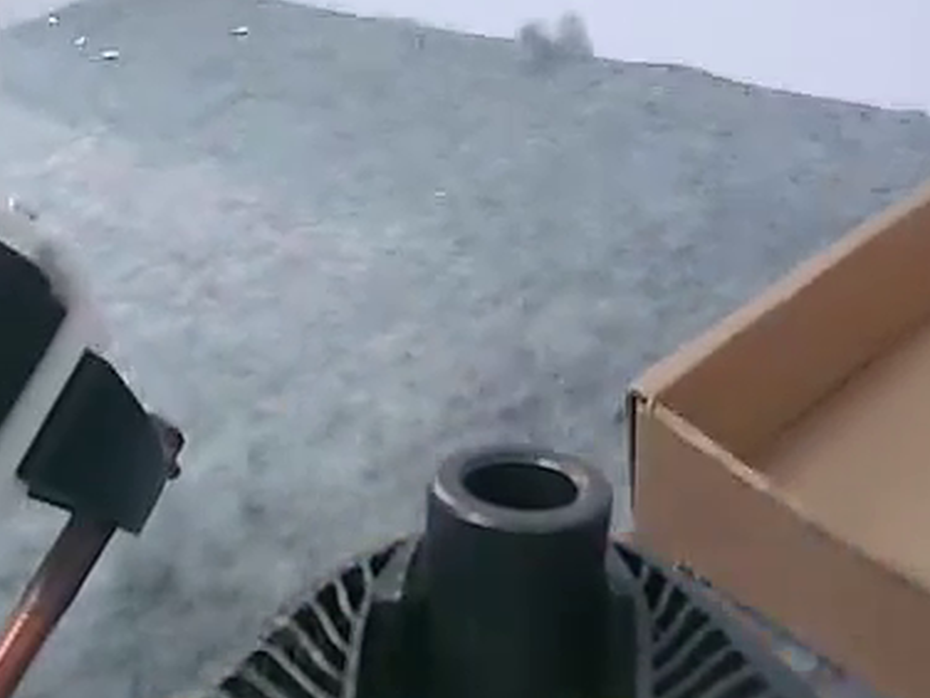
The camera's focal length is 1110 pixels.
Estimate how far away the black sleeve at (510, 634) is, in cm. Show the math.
True size ≈ 1.9 cm
Edge pixels: (420, 632), (606, 637)
Size in the image = √((606 − 420)² + (637 − 632)²) = 186 px
Depth = focal length × true size ÷ size in the image = 1110 × 1.9 ÷ 186 = 11.3 cm
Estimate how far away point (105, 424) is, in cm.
19.4
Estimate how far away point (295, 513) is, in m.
0.268
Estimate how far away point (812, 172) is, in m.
0.415
